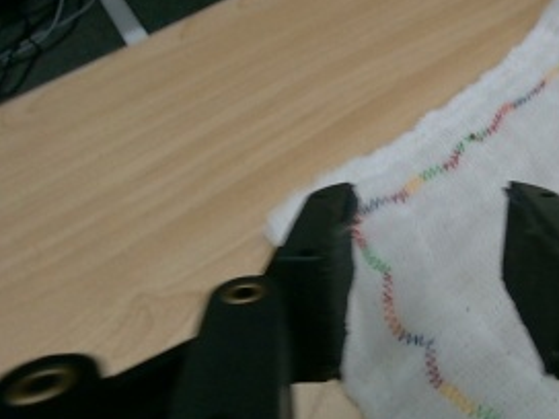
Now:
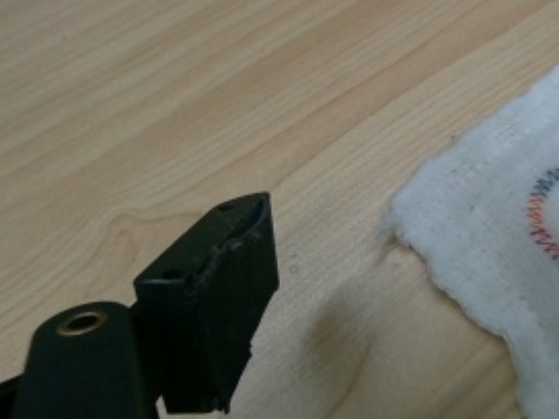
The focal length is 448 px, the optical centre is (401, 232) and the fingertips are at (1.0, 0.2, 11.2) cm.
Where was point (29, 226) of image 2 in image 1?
[71, 303]
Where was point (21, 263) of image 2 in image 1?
[64, 332]
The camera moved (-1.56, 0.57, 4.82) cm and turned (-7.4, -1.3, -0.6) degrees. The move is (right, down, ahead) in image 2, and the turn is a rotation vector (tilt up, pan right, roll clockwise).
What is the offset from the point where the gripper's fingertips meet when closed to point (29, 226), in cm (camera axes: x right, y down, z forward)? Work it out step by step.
Same point in image 1: (71, 303)
Lens distortion: small
Corrected for the turn = (71, 303) rotated by (7.4, 1.3, 0.6) degrees = (90, 241)
Disparity in x = 90 - 29 = 61 px
Pixels from centre = 90 - 401 = -311 px
Depth = (focal length · move right - pixels from centre · move ahead) / disparity = (448 · (-1.56) - (-311) · 4.82) / 61 = (-698.88 - (-1499.02)) / 61 = 800.14 / 61 = 13.1 cm
Right of the camera = (x - centre x) · depth / focal length = (29 - 401) · 13.1 / 448 = -10.9 cm
Down from the camera = (y - centre y) · depth / focal length = (226 - 232) · 13.1 / 448 = -0.2 cm
From the fingertips = (right, down, depth) - fingertips = (-10.9, -0.2, 13.1) - (1.0, 0.2, 11.2) = (-11.9, -0.4, 1.9) cm
Would closing now pinch that exact spot? no
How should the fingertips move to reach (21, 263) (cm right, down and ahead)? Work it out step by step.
Same point in image 1: (64, 332)
Lens distortion: small
Corrected for the turn = (64, 332) rotated by (7.4, 1.3, 0.6) degrees = (85, 268)
Disparity in x = 85 - 21 = 64 px
Pixels from centre = 85 - 401 = -316 px
Depth = (focal length · move right - pixels from centre · move ahead) / disparity = (448 · (-1.56) - (-316) · 4.82) / 64 = (-698.88 - (-1523.12)) / 64 = 824.24 / 64 = 12.9 cm
Right of the camera = (x - centre x) · depth / focal length = (21 - 401) · 12.9 / 448 = -10.9 cm
Down from the camera = (y - centre y) · depth / focal length = (263 - 232) · 12.9 / 448 = 0.9 cm
From the fingertips = (right, down, depth) - fingertips = (-10.9, 0.9, 12.9) - (1.0, 0.2, 11.2) = (-11.9, 0.7, 1.7) cm
Would closing now pinch that exact spot? no
